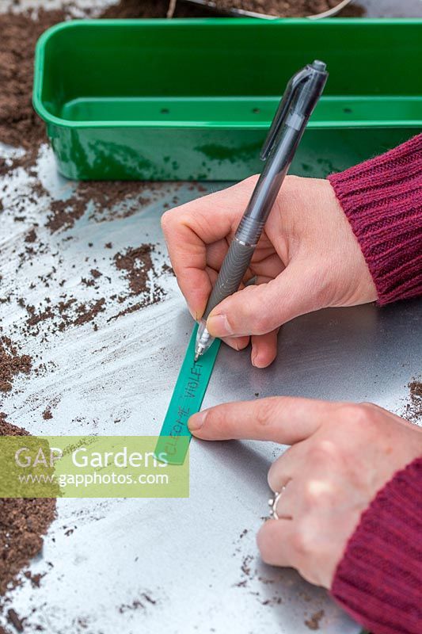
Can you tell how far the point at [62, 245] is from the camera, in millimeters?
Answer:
489 millimeters.
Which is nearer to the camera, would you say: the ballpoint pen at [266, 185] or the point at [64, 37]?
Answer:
The ballpoint pen at [266, 185].
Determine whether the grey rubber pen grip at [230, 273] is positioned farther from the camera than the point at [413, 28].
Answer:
No.
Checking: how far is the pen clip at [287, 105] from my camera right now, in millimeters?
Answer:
394 millimeters.
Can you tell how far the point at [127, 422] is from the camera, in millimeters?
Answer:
434 millimeters.
